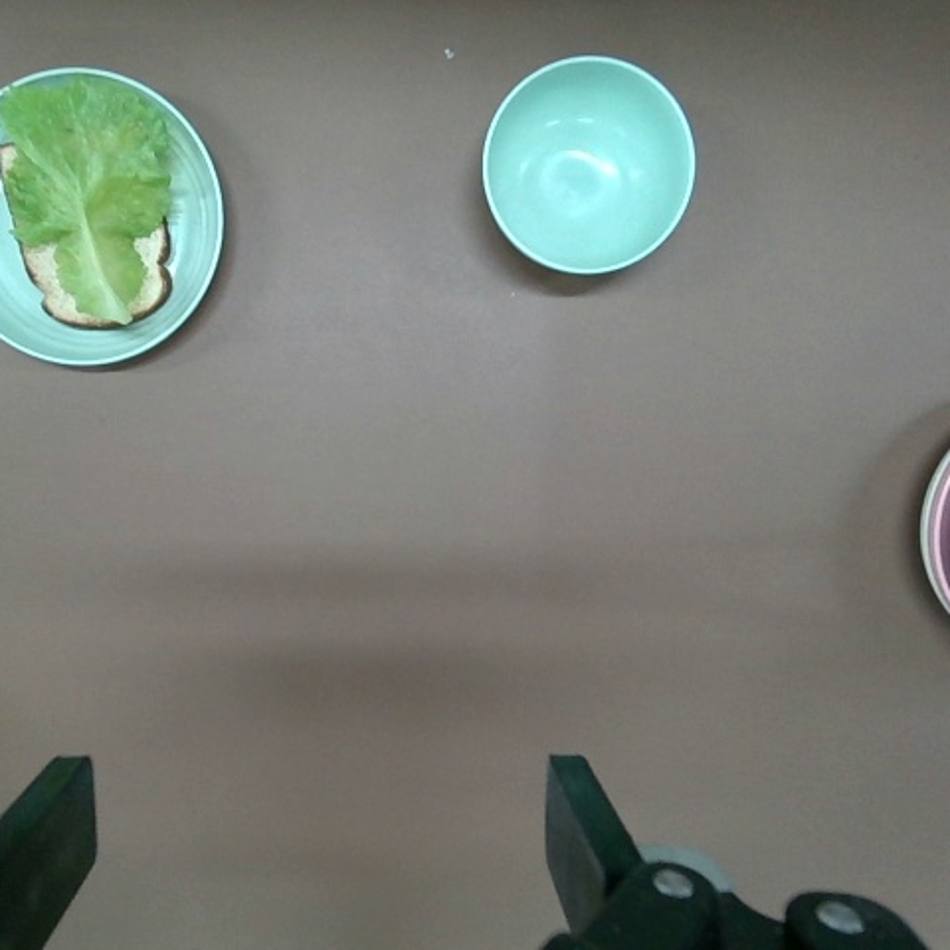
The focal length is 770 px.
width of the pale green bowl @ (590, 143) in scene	0.13 meters.
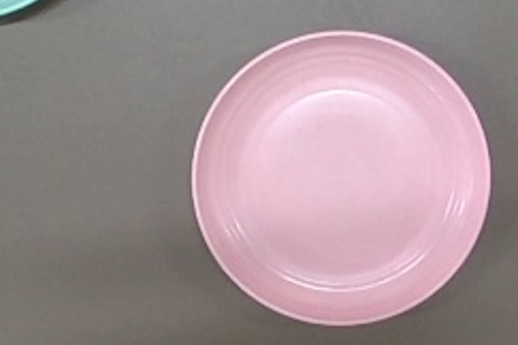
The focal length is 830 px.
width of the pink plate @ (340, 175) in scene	0.20 meters.
